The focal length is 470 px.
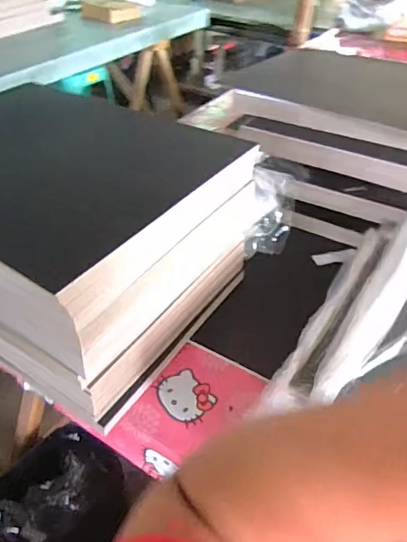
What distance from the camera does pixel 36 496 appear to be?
1040 millimetres

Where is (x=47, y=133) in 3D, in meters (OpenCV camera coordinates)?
(-0.282, -0.247, 0.829)

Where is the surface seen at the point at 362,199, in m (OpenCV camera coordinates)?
(0.283, -0.129, 0.875)

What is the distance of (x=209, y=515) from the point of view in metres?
0.22

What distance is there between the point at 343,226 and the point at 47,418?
35.28 inches

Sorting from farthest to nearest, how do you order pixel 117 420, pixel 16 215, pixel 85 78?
pixel 85 78 → pixel 16 215 → pixel 117 420

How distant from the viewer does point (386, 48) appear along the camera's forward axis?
1.94m

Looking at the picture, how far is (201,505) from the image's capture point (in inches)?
8.73

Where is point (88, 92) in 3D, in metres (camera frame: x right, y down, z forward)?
(-0.622, -0.959, 2.493)

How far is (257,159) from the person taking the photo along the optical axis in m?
0.94

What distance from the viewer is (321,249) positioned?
2.905 feet

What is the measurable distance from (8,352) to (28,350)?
0.04m

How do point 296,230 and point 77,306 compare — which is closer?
point 77,306

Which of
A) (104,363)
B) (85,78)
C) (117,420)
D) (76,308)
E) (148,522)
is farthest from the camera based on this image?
(85,78)

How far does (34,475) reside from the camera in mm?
1128

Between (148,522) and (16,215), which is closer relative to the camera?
(148,522)

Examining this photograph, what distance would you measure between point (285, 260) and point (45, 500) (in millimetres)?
764

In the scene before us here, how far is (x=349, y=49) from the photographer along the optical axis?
1.92 metres

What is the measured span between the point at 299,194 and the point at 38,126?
0.48 metres

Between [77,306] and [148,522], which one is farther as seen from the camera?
[77,306]

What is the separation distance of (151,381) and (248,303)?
277 mm

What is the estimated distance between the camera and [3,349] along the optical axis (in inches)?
28.57

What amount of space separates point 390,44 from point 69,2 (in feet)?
5.42
